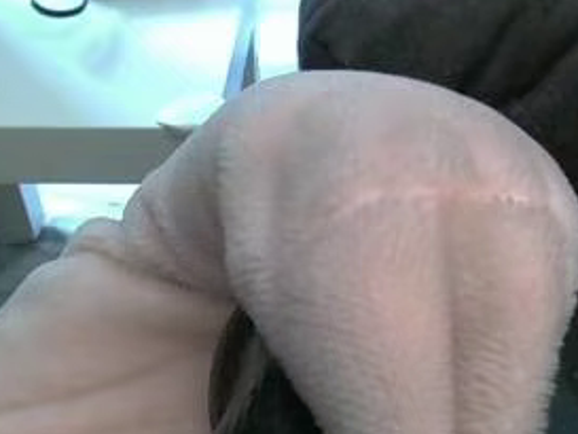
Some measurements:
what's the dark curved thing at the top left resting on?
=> The white tabletop.
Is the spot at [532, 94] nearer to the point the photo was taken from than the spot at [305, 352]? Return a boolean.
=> False
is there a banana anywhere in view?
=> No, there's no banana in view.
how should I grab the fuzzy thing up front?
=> Pinch a fold gently, it's soft.
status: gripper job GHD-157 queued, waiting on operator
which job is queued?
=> GHD-157
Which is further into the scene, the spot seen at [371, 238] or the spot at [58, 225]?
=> The spot at [58, 225].
